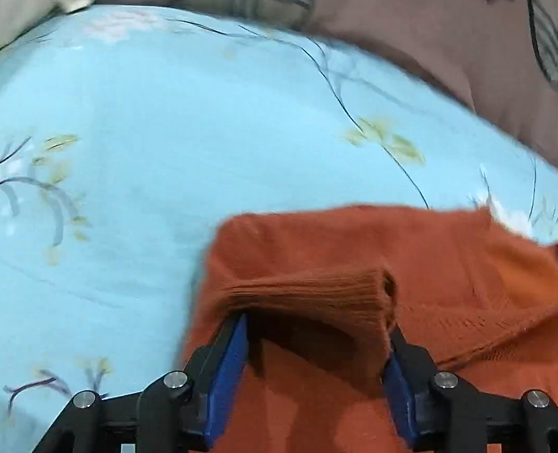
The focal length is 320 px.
**Of the two, the spot at pixel [149, 122] and the spot at pixel [394, 19], which one is farther back? Tell me briefly.**
The spot at pixel [394, 19], by depth.

**Need to know how much deeper the spot at pixel [234, 78] is than the spot at pixel [218, 251]. Tell me briefly.**
69 millimetres, approximately.

**depth of the spot at pixel [206, 7]
Tell me briefly.**
About 264 millimetres.

